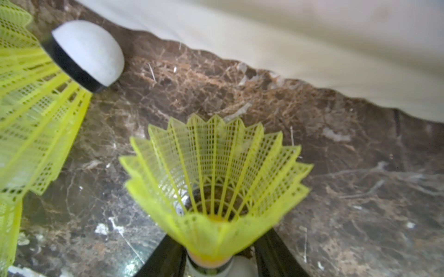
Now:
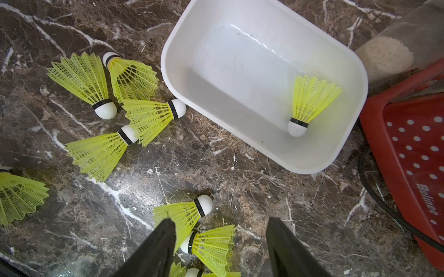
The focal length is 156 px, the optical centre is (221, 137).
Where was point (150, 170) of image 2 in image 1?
[103, 227]
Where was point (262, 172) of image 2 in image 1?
[382, 166]
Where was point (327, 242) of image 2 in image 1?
out of view
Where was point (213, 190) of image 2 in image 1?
hidden
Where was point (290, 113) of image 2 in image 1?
out of view
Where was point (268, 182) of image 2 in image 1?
[402, 191]
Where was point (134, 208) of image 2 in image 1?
out of view
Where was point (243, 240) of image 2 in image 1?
out of view
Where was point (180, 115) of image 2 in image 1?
[102, 76]
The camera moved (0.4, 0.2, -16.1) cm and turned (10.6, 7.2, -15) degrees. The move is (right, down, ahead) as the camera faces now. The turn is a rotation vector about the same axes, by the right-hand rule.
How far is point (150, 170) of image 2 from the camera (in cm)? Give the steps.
Same point in image 1: (103, 227)
Lens distortion: small, but non-square pixels can throw off triangulation
Estimated depth ≈ 24.5 cm
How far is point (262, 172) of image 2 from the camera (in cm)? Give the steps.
Same point in image 1: (382, 166)
Lens distortion: small
Corrected for the turn = (382, 166) rotated by (-10.6, -7.2, 15) degrees = (340, 230)
Parallax in x = 340 - 262 = 78 px
Pixels from centre = 340 - 221 = 119 px
Depth = (focal length * move right - pixels from centre * move ahead) / parallax = (156 * 0.4 - 119 * (-16.1)) / 78 = (62.4 - (-1915.9)) / 78 = 1978.3 / 78 = 25.4 cm
